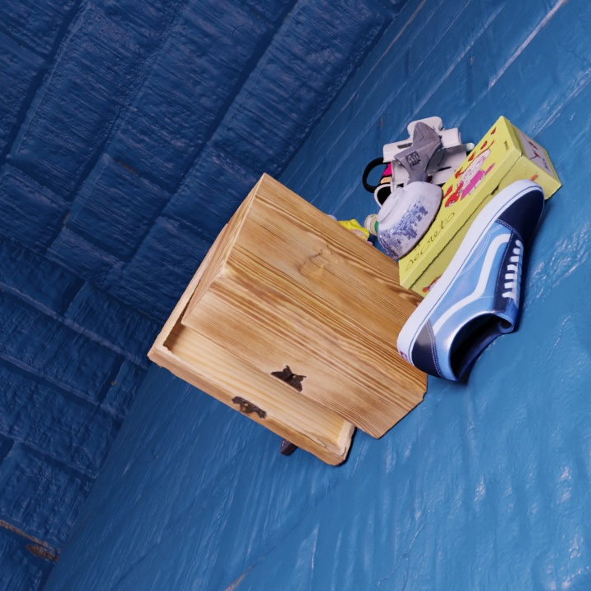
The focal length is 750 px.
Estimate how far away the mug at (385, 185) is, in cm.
128.1
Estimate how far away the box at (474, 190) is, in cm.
93.5
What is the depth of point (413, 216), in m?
0.955
